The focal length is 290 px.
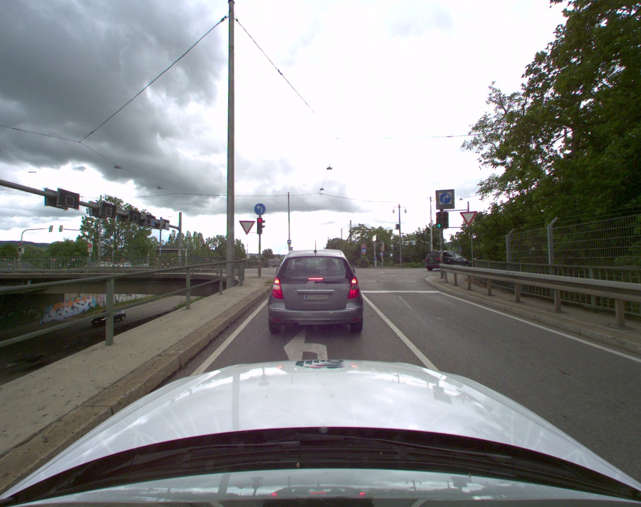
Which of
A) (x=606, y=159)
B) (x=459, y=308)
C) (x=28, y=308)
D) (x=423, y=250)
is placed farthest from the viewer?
(x=423, y=250)

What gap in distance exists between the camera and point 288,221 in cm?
4642

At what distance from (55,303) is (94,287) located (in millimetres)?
28732

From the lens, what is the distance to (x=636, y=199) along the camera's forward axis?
825 cm

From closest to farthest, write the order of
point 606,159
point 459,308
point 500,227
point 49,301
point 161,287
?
point 459,308, point 606,159, point 500,227, point 161,287, point 49,301

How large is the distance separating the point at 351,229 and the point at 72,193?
61.2m

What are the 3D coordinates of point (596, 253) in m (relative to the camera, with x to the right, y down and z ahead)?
(12.15, 0.00, 13.16)

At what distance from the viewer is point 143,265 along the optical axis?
16923 mm

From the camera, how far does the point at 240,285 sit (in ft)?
38.5

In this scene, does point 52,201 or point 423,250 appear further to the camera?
point 423,250

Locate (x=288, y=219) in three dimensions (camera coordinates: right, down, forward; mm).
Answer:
(-5049, -5287, 46485)

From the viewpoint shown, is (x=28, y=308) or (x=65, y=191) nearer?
(x=65, y=191)

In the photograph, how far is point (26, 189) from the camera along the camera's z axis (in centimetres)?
1899

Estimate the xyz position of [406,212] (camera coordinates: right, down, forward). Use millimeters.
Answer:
(8598, -4038, 29519)

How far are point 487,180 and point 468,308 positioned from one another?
14.9m

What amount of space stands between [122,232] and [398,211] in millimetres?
72789

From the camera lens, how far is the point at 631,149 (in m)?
8.22

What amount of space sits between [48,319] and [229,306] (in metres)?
44.4

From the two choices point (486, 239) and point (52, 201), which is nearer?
point (486, 239)

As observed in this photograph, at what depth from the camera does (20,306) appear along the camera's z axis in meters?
33.1

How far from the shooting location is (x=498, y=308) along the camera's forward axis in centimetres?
775

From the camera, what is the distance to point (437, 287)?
40.0 ft

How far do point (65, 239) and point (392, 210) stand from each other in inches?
2622
